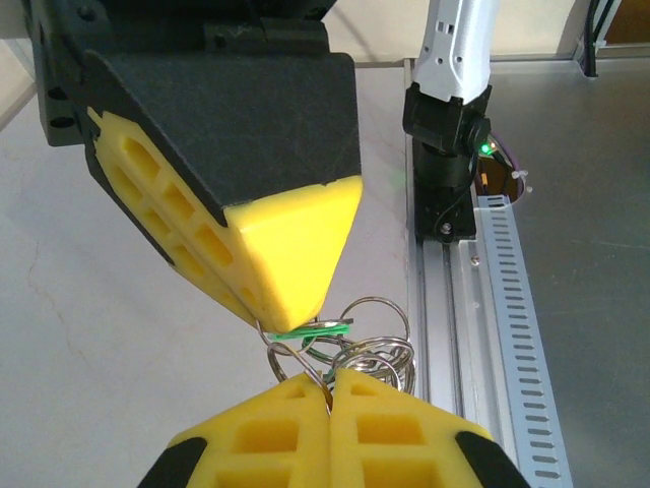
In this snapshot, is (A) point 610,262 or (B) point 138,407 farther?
(A) point 610,262

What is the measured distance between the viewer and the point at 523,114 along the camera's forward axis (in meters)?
0.594

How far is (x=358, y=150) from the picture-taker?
95 millimetres

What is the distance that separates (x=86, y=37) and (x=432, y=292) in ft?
1.317

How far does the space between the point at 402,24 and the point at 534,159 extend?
1.083ft

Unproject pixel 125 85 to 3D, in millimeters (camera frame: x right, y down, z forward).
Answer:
(-35, -27, 69)

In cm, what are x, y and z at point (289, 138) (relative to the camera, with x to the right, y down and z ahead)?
(-0.8, -2.2, 8.5)

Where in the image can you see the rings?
(380, 351)

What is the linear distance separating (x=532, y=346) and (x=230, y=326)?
12.11 inches

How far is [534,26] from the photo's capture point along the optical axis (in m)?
0.648

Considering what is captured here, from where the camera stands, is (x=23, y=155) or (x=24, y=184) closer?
(x=24, y=184)

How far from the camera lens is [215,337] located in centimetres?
42.6

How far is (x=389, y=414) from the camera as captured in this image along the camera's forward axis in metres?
0.071

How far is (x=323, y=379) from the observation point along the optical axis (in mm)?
85

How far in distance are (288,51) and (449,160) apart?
0.393m

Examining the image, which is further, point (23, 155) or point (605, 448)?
point (23, 155)

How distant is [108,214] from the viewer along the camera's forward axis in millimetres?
555

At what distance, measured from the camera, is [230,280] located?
3.70 inches
